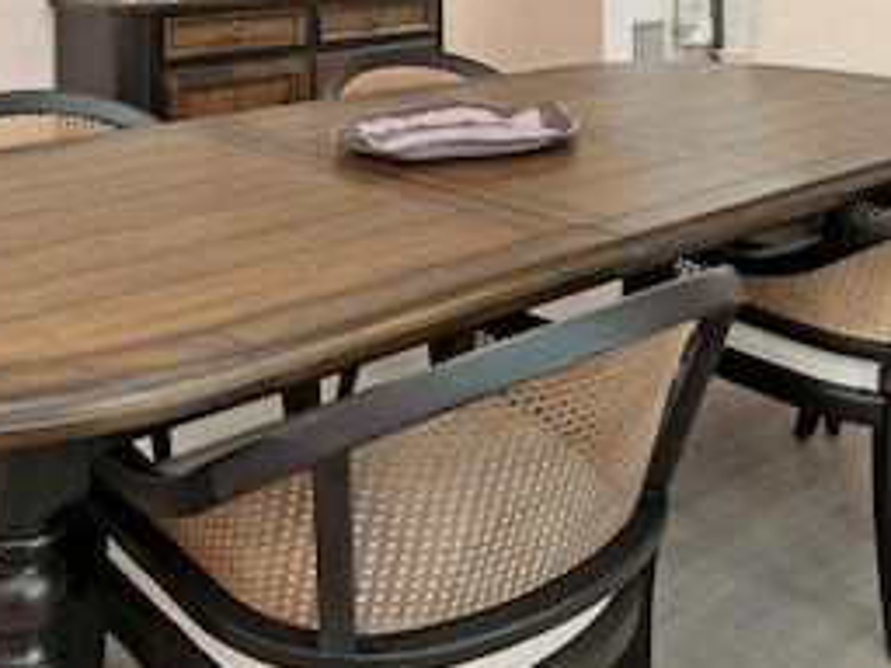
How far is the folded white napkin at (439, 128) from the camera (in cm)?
197.9
